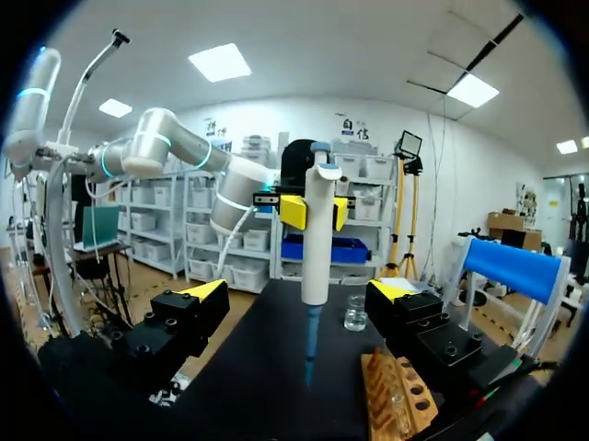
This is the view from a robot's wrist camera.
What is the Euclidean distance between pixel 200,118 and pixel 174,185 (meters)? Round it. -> Approximately 1.3 meters
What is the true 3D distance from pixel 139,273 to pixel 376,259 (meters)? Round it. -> Approximately 3.1 meters
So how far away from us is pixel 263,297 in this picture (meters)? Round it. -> Approximately 0.6 meters
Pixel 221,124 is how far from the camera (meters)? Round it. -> Approximately 2.5 meters
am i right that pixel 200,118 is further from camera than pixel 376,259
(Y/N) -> Y
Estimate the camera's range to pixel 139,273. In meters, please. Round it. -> Approximately 2.0 meters
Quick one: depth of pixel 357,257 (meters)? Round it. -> Approximately 1.8 meters
